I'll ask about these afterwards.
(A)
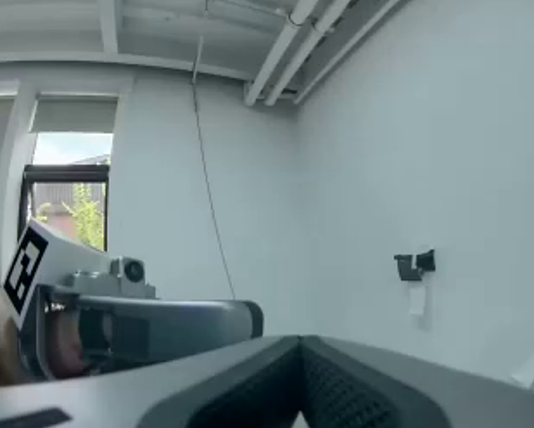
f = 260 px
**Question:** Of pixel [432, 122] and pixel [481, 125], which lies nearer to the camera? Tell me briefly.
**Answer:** Pixel [481, 125] is nearer.

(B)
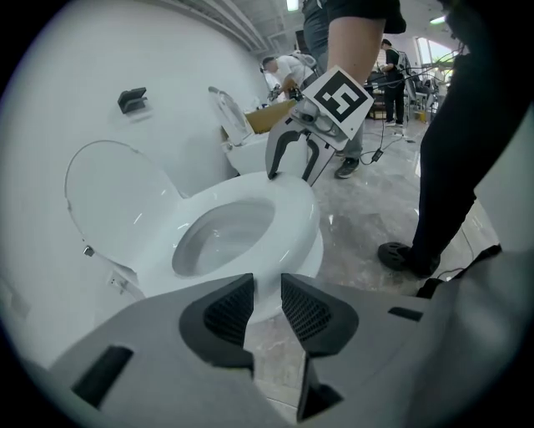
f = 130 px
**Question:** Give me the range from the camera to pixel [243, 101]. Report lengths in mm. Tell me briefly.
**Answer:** 1627 mm, roughly.

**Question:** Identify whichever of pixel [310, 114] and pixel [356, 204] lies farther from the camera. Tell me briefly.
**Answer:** Looks like pixel [356, 204].

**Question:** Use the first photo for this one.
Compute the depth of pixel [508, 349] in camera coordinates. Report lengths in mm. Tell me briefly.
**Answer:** Roughly 752 mm.

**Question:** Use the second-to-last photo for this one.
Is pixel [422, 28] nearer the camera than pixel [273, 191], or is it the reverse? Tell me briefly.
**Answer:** Closer: pixel [422, 28]

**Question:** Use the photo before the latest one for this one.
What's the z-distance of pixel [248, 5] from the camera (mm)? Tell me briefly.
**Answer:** 1664 mm or so.

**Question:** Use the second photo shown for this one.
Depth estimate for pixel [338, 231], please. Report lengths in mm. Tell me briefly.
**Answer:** The depth is 637 mm.

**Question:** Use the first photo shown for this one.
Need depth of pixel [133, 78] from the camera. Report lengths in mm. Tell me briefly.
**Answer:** About 2057 mm.

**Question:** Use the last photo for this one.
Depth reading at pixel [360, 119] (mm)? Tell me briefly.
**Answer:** Its depth is about 121 mm.

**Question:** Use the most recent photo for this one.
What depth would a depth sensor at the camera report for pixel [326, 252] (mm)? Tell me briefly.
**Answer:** Pixel [326, 252] sits about 585 mm away.

